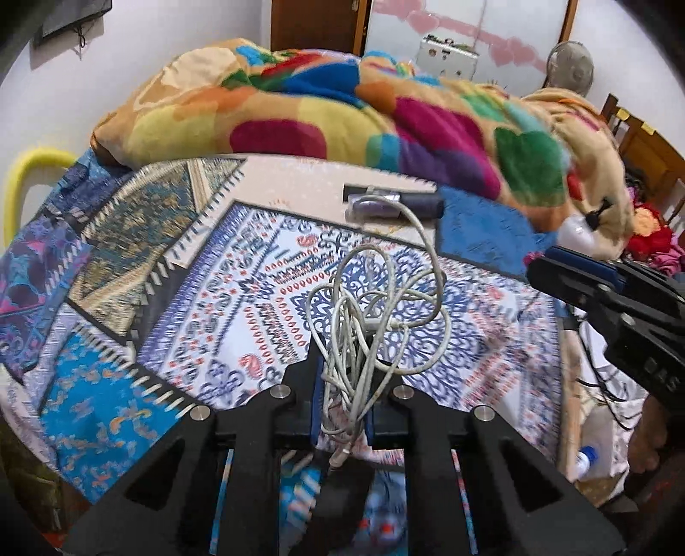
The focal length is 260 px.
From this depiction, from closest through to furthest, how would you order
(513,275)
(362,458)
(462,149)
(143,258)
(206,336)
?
(362,458)
(206,336)
(143,258)
(513,275)
(462,149)

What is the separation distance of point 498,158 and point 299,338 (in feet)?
1.192

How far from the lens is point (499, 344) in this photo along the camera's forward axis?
0.172 meters

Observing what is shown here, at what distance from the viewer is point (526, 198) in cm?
30.9

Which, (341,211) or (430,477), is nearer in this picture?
(430,477)

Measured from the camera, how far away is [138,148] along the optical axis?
1.004 feet

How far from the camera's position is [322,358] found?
0.328 ft

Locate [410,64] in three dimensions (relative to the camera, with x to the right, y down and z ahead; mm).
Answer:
(252, -794, 724)

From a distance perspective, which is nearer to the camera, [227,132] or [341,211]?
[341,211]

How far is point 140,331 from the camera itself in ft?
0.498

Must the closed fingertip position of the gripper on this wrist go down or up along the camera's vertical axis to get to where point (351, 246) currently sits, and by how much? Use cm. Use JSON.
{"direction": "up", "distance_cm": 5.8}

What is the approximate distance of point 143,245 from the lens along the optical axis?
199 millimetres

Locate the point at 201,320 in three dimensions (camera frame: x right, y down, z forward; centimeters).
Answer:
(-9.9, 3.1, 16.5)

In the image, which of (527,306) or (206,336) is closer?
(206,336)

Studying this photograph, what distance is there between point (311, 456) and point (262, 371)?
6.0 cm

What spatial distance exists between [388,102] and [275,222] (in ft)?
0.835

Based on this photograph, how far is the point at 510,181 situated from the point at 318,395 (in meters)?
0.384

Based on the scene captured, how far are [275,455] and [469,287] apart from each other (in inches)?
7.55

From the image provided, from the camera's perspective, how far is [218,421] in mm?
65

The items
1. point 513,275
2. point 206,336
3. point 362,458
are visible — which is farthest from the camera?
point 513,275

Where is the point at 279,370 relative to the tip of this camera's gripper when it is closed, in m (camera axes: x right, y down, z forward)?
(-0.039, 0.024, 0.022)

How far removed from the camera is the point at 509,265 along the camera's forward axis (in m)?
0.217

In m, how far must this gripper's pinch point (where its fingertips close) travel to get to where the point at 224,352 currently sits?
0.082

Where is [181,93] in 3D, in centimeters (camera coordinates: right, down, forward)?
(-30.4, -34.5, 33.4)

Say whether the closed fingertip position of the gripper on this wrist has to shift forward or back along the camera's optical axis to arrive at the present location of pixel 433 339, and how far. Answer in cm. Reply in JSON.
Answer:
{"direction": "forward", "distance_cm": 4.1}

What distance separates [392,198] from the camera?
0.217m

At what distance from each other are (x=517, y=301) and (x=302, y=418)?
0.208 metres
